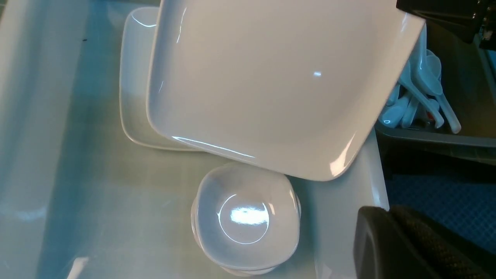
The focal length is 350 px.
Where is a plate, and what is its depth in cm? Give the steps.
Pixel: (274, 71)
Endpoints: (148, 90), (390, 90)
Size in the image = 390 − 148 = 242 px
Actual size ≈ 24.2 cm
Distance = focal length × actual size / size in the image = 350 × 24.2 / 242 = 35.0 cm
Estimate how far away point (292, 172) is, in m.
0.385
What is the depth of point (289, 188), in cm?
43.7
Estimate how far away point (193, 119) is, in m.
0.381
